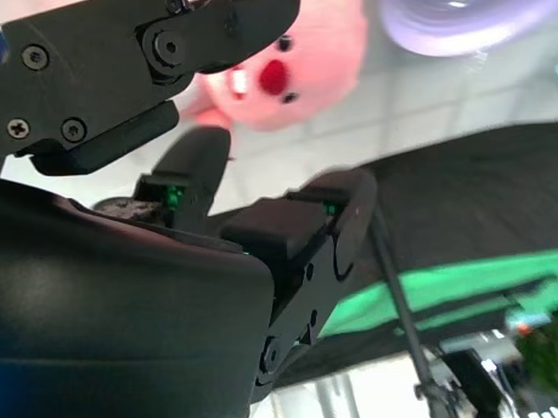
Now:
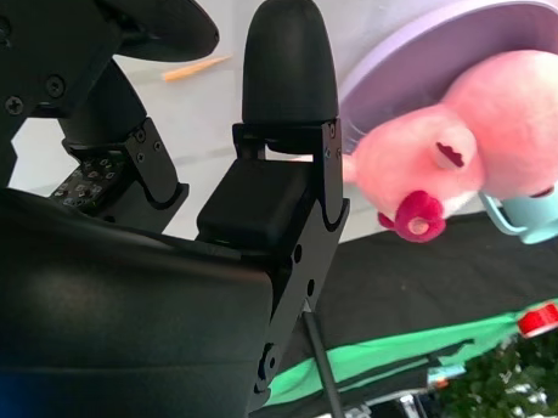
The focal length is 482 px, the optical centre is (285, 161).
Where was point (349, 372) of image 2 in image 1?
[424, 300]
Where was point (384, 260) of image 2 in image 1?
[457, 189]
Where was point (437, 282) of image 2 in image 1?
[514, 210]
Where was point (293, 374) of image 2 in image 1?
[365, 297]
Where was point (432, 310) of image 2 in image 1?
[509, 238]
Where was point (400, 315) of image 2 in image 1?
[474, 242]
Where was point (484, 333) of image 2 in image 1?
out of view
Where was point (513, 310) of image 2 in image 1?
out of view
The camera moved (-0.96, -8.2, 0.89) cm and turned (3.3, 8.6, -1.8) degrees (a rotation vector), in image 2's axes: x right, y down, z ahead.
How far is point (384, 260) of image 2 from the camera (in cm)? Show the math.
Match in image 1: (457, 189)
Lens distortion: small
With the camera's turn undone = (457, 189) rotated by (-3.3, -8.6, 1.8) degrees = (378, 219)
Parallax in y = 219 − 260 = -41 px
Pixels from centre = 219 − 161 = 58 px
Depth = (focal length × move down − pixels from centre × move ahead) ÷ parallax = (482 × (-8.2) − 58 × 0.89) ÷ (-41) = (-3952.4 − 51.62) ÷ (-41) = -4004.02 ÷ (-41) = 97.7 cm
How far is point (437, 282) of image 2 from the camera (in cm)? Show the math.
Match in image 1: (514, 210)
Lens distortion: small
With the camera's turn undone = (514, 210) rotated by (-3.3, -8.6, 1.8) degrees = (430, 240)
Parallax in y = 240 − 282 = -42 px
Pixels from centre = 240 − 161 = 79 px
Depth = (focal length × move down − pixels from centre × move ahead) ÷ parallax = (482 × (-8.2) − 79 × 0.89) ÷ (-42) = (-3952.4 − 70.31) ÷ (-42) = -4022.71 ÷ (-42) = 95.8 cm
